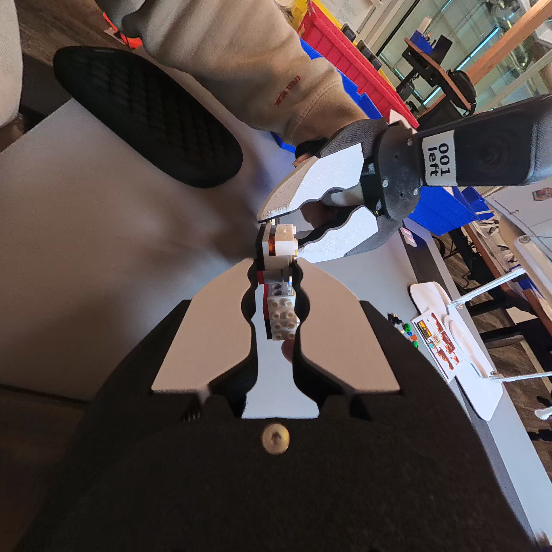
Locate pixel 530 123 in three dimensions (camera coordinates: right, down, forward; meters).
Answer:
(0.134, -0.080, 0.122)

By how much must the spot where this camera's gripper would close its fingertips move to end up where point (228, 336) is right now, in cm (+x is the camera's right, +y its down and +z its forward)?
(-1.6, 2.9, -6.6)

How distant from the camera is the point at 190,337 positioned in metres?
0.078

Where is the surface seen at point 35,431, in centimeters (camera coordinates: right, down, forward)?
(-10.9, 7.1, 10.5)

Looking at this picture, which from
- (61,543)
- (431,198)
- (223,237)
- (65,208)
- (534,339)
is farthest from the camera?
(534,339)

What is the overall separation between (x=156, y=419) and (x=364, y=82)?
844 mm

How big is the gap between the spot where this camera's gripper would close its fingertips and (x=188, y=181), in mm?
159

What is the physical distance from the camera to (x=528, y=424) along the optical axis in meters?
2.212

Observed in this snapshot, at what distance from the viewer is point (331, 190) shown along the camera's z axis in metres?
0.163

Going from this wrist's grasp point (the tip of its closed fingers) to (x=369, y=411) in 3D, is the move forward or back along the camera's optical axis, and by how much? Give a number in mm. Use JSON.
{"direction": "back", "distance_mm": 86}

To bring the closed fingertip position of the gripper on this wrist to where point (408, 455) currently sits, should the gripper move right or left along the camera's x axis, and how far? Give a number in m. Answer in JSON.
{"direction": "right", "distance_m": 0.027}

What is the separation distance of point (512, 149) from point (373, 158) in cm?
7.7

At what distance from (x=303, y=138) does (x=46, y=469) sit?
312 millimetres

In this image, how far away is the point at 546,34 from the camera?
11.931 feet

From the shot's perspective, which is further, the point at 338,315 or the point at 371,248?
the point at 371,248

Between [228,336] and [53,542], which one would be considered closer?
[53,542]

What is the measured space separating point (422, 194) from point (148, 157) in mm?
583

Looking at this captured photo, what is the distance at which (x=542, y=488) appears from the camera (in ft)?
1.138

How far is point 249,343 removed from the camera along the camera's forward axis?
76 millimetres

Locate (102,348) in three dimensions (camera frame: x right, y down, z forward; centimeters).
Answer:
(-10.5, 4.4, 14.1)

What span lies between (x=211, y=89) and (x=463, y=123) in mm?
256

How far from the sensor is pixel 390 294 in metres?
0.370

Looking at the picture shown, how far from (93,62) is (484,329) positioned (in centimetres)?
377.4

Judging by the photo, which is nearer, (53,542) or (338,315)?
(53,542)

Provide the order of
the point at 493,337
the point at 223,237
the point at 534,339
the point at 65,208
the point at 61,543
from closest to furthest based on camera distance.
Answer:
the point at 61,543 < the point at 65,208 < the point at 223,237 < the point at 534,339 < the point at 493,337

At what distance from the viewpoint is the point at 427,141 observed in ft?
0.600

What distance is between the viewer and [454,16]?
429.3cm
